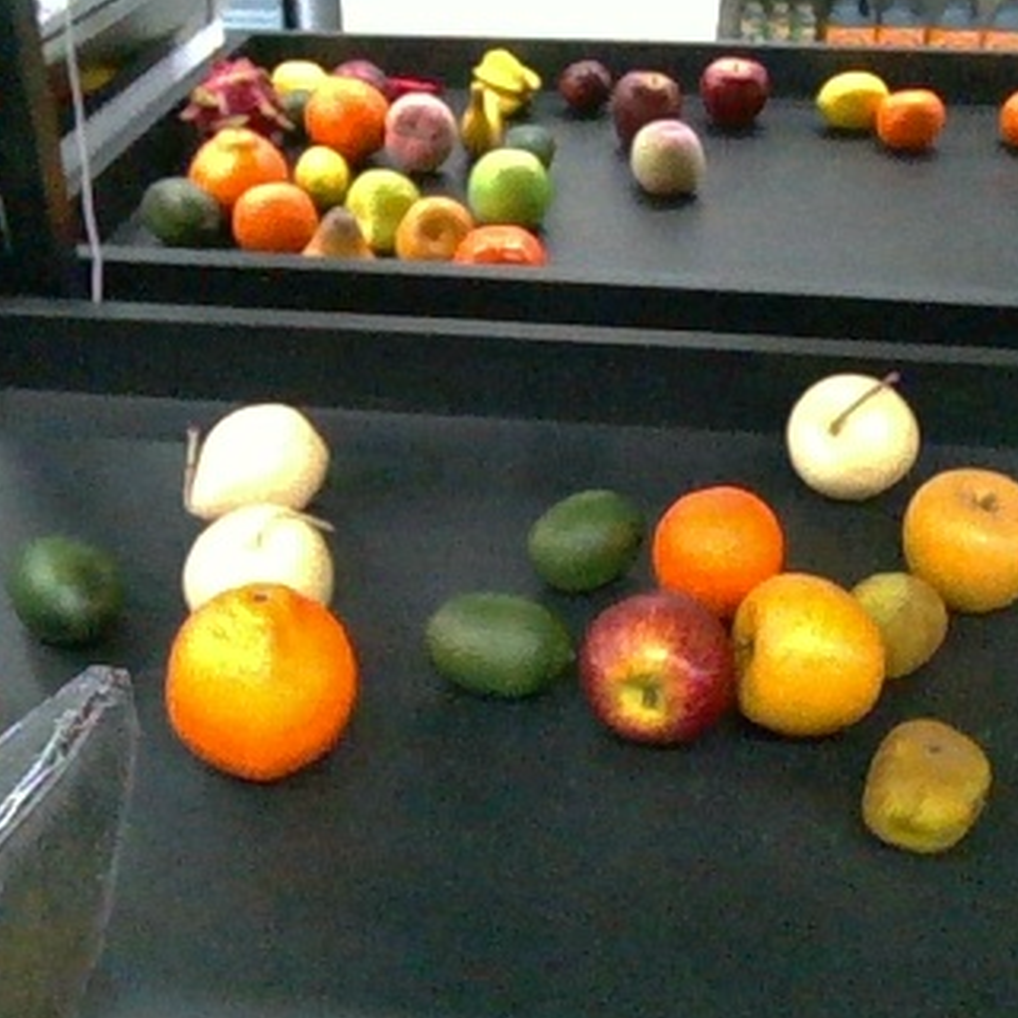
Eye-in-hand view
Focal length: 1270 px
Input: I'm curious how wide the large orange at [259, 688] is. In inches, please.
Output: 3.8 inches
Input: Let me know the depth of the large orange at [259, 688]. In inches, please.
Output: 24.9 inches
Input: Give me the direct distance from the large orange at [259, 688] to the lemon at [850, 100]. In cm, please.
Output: 140.7 centimeters
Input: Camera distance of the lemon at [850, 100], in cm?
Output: 176.9 centimeters
